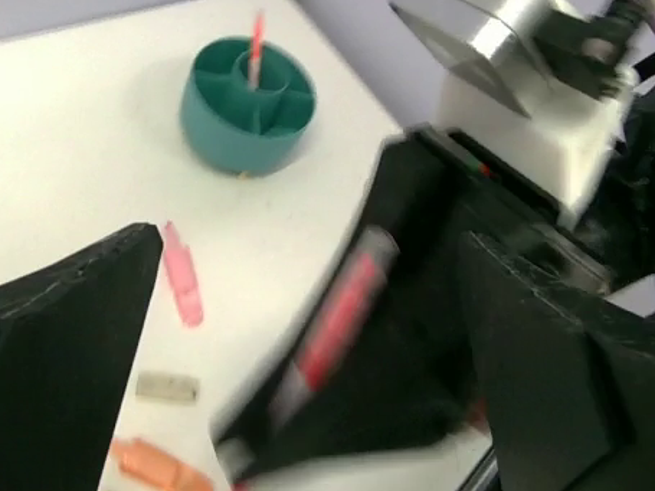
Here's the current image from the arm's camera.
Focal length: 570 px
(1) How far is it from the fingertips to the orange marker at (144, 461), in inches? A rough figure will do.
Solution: 17 inches
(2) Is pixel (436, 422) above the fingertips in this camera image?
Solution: no
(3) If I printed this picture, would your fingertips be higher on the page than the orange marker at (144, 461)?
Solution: yes
